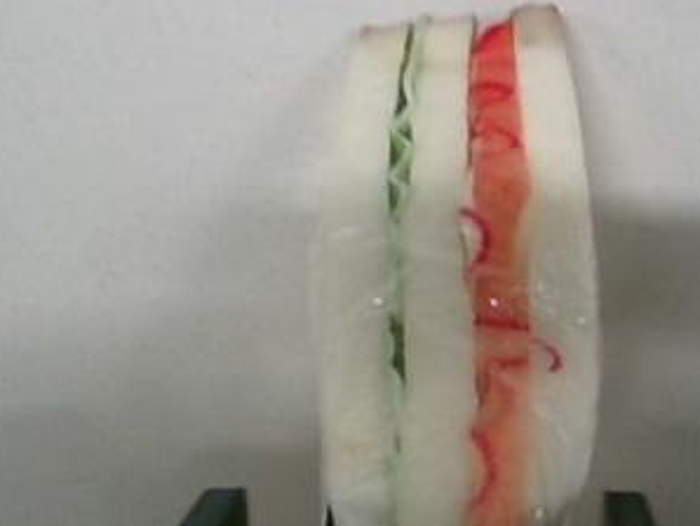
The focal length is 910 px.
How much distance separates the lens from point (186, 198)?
22.6 centimetres

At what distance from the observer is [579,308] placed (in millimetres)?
154

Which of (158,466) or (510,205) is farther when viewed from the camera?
(158,466)

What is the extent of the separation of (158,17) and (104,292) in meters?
0.068

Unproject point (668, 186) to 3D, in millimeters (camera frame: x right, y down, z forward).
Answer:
(75, -18, 208)

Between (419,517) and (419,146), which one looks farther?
(419,146)

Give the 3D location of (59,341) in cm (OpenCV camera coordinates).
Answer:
(-7.0, 1.9, 24.0)

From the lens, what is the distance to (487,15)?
20.5 cm

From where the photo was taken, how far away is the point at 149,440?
0.243 m

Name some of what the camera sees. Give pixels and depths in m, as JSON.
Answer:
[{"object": "sandwich", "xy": [461, 412], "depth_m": 0.146}]

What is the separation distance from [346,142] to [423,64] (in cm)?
2.5

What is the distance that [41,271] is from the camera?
0.236 metres

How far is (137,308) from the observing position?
0.235 meters

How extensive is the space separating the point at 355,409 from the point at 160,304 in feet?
0.313

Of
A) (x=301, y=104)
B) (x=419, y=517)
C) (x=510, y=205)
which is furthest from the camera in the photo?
(x=301, y=104)

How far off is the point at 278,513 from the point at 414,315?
107mm

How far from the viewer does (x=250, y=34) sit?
0.705 ft

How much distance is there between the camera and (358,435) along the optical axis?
14.9 cm
